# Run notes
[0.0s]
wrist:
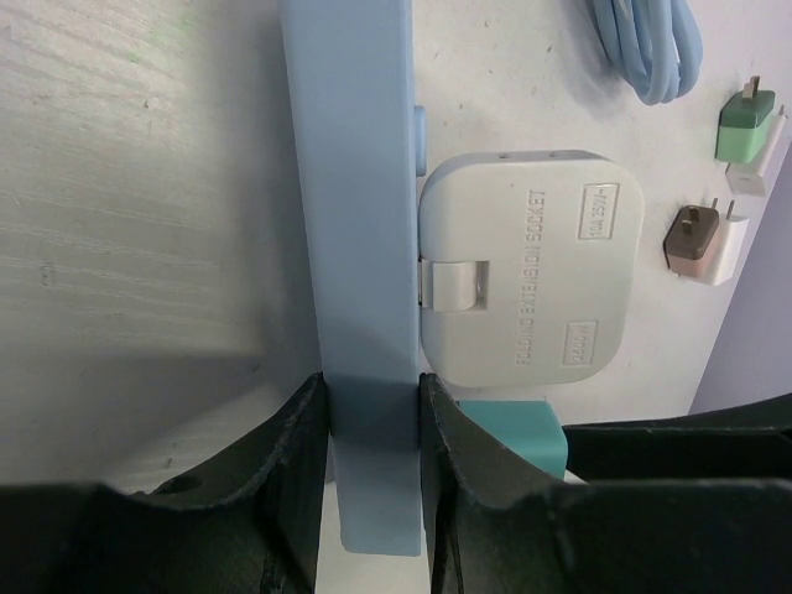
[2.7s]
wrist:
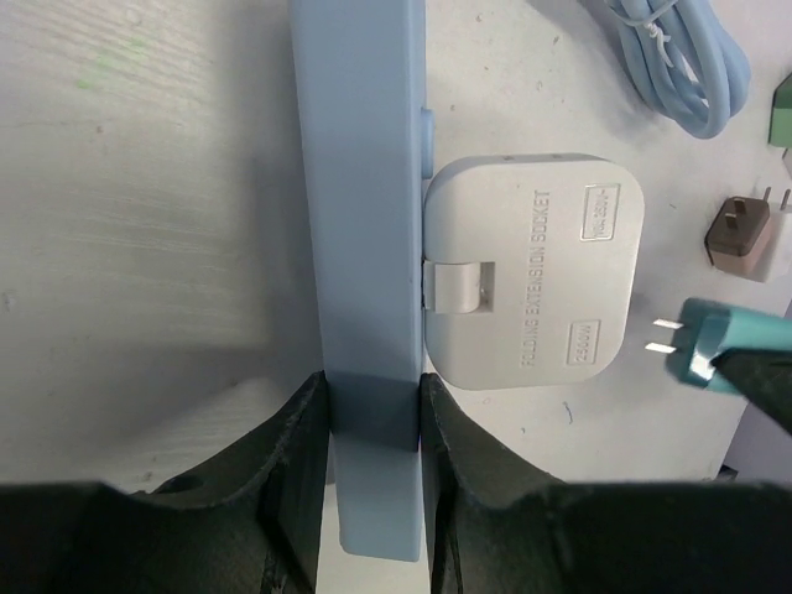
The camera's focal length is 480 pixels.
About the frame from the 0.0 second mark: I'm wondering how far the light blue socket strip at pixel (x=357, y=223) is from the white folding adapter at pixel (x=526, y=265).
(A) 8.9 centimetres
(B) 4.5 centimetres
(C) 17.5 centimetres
B
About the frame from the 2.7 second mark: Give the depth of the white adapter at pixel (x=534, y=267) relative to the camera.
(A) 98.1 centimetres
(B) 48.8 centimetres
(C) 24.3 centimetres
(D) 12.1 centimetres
D
